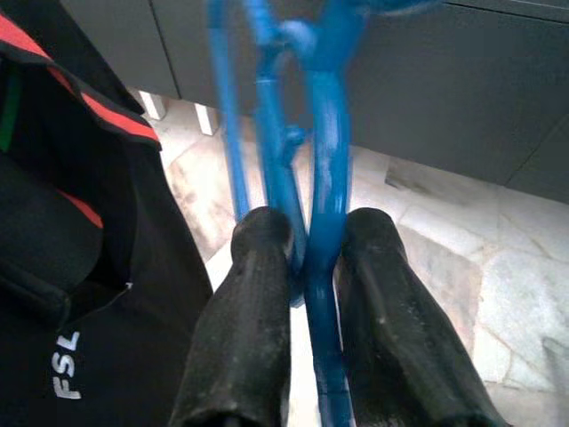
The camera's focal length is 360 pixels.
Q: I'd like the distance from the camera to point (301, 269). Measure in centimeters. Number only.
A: 9.1
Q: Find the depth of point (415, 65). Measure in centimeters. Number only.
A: 54.0
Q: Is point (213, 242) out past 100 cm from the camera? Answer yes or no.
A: no
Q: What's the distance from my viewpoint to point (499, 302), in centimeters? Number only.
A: 77.1
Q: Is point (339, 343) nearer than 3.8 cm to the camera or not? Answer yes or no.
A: no
